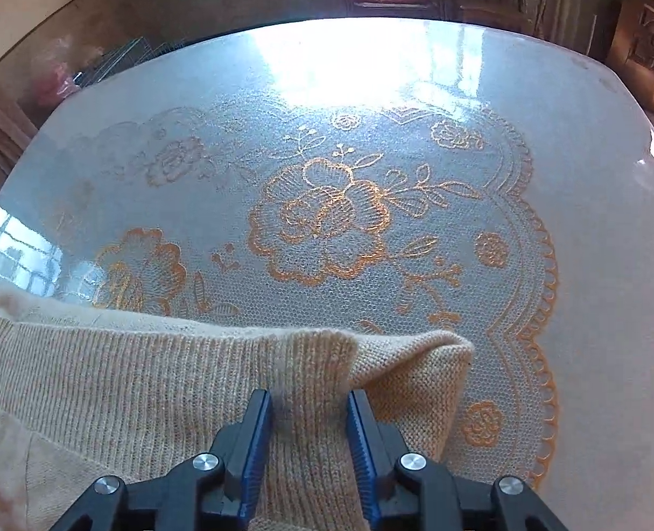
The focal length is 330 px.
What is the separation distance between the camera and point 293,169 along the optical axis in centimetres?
26.8

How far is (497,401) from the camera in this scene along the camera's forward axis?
0.162 metres

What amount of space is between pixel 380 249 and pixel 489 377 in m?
0.109

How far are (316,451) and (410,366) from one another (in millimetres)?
52

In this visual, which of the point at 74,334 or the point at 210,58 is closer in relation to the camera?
the point at 74,334

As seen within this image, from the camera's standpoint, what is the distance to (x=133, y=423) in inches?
4.72

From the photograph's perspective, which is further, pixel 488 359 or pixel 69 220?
pixel 69 220

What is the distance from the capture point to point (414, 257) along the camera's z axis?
0.214 m

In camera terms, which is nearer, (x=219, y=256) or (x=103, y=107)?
(x=219, y=256)

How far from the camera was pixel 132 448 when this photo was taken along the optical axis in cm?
11.4

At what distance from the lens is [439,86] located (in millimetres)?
299

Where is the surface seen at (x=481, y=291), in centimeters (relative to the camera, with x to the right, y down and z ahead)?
(9.9, 1.4, 19.5)

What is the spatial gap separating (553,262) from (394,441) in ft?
0.624

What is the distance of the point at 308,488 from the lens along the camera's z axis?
0.108 metres

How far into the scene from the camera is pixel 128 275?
247mm

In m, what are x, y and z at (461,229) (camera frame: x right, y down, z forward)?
(0.095, -0.027, 0.220)

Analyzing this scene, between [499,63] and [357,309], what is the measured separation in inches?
14.49
